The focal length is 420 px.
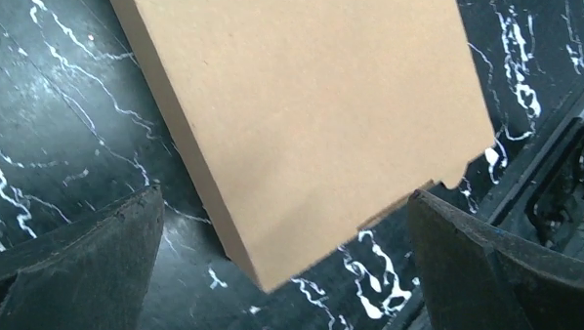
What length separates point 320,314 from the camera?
30.3 cm

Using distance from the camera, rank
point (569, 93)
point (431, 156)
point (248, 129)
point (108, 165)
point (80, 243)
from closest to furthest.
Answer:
1. point (80, 243)
2. point (248, 129)
3. point (108, 165)
4. point (431, 156)
5. point (569, 93)

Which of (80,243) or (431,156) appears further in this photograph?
(431,156)

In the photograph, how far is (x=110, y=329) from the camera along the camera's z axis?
106 millimetres

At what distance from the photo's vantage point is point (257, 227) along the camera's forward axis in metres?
0.207

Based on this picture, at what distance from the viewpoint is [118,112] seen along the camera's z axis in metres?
0.231

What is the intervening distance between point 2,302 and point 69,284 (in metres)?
0.021

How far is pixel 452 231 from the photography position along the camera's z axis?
107 mm

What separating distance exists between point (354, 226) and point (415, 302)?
15.7cm

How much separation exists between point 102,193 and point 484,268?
0.201 meters

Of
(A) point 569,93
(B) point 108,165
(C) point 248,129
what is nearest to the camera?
(C) point 248,129

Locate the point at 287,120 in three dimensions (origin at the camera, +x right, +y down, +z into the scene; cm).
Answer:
(-0.2, -2.2, 20.9)

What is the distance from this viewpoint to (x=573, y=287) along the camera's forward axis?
0.063 m

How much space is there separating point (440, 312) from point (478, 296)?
26 millimetres

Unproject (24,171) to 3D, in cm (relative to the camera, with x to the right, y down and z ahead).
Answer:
(-13.5, 0.3, 21.2)

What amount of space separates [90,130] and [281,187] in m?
0.109

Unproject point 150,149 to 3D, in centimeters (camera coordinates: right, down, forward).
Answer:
(-8.1, -0.9, 24.1)

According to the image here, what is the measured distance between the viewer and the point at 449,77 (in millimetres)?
255

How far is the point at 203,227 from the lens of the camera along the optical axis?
259 millimetres

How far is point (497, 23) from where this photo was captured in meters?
0.380

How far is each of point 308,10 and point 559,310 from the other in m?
0.179
